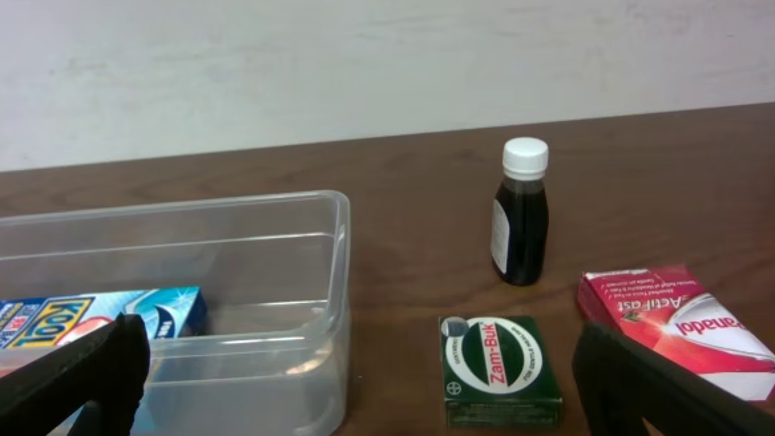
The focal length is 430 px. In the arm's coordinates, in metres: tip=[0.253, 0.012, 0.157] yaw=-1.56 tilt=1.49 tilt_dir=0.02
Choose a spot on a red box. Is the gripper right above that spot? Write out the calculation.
Red box: at (677, 323)
Where the gripper would land: below the image
Offset right in the image: about 0.167 m
Offset up in the image: about 0.118 m
Image right, in the arm's axes = (cos(yaw), sin(yaw)) = (cos(-1.56), sin(-1.56)) = (0.011, -1.000)
Image up, in the arm's axes = (-sin(yaw), cos(yaw)) = (1.000, 0.011)
Move = offset right * image right + offset up * image up = 0.167 * (0.011, -1.000) + 0.118 * (1.000, 0.011) = (0.120, -0.166) m
Target = tip + move = (0.253, 0.012) + (0.120, -0.166) = (0.373, -0.154) m
Distance to move = sqrt(0.120^2 + (-0.166)^2) = 0.205 m
Lined up (within 0.02 m)? 0.205 >= 0.02, so no
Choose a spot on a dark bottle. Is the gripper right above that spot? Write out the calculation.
Dark bottle: at (521, 217)
Where the gripper would land: below the image
Offset right in the image: about 0.100 m
Offset up in the image: about 0.196 m
Image right, in the arm's axes = (cos(yaw), sin(yaw)) = (cos(-1.56), sin(-1.56)) = (0.011, -1.000)
Image up, in the arm's axes = (-sin(yaw), cos(yaw)) = (1.000, 0.011)
Move = offset right * image right + offset up * image up = 0.100 * (0.011, -1.000) + 0.196 * (1.000, 0.011) = (0.197, -0.098) m
Target = tip + move = (0.253, 0.012) + (0.197, -0.098) = (0.450, -0.086) m
Distance to move = sqrt(0.197^2 + (-0.098)^2) = 0.220 m
Lined up (within 0.02 m)? 0.220 >= 0.02, so no
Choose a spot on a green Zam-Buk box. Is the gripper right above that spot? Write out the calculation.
Green Zam-Buk box: at (500, 367)
Where the gripper would land: below the image
Offset right in the image: about 0.060 m
Offset up in the image: about 0.104 m
Image right, in the arm's axes = (cos(yaw), sin(yaw)) = (cos(-1.56), sin(-1.56)) = (0.011, -1.000)
Image up, in the arm's axes = (-sin(yaw), cos(yaw)) = (1.000, 0.011)
Move = offset right * image right + offset up * image up = 0.060 * (0.011, -1.000) + 0.104 * (1.000, 0.011) = (0.105, -0.059) m
Target = tip + move = (0.253, 0.012) + (0.105, -0.059) = (0.358, -0.047) m
Distance to move = sqrt(0.105^2 + (-0.059)^2) = 0.120 m
Lined up (within 0.02 m)? 0.120 >= 0.02, so no
